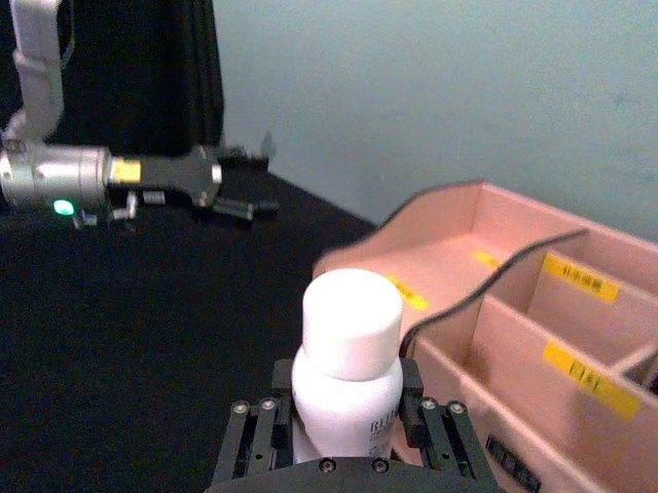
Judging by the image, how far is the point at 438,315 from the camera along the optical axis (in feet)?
0.85

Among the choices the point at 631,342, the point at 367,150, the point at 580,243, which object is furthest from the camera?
the point at 367,150

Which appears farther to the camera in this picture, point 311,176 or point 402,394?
point 311,176

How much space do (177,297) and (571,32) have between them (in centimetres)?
46.0

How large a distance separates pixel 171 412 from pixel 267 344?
0.332 feet

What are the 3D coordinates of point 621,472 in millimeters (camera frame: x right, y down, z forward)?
(153, 117, 208)

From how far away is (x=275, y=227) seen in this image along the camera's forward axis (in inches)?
24.11

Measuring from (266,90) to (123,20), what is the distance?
32.3 centimetres

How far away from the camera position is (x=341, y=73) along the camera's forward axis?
0.62 meters

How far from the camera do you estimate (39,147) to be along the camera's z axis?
12.95 inches

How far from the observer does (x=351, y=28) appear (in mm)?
580

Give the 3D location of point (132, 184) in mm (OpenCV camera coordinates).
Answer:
(-171, -55, 353)

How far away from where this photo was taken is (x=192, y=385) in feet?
1.06

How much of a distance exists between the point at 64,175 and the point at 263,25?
56.4 cm

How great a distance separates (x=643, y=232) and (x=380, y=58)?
1.228ft

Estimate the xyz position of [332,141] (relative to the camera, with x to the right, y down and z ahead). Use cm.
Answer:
(1.0, -17.7, 68.0)

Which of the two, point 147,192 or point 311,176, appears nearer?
point 147,192

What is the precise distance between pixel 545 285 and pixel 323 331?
23.1 cm

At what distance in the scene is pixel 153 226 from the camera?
1.943 ft

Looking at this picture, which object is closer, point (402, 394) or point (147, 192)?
point (402, 394)

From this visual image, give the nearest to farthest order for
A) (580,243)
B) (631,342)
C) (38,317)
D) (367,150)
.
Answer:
(631,342) < (580,243) < (38,317) < (367,150)

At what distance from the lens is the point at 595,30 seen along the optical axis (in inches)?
13.67

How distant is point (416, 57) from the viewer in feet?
1.64
